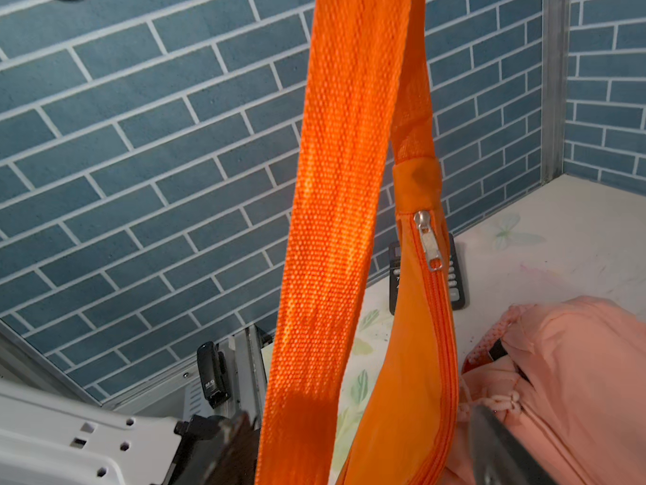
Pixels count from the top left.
Query: Work out how far the gripper fingertips are from the orange zip located at (x=441, y=297). (in m)
Result: Approx. 0.092 meters.
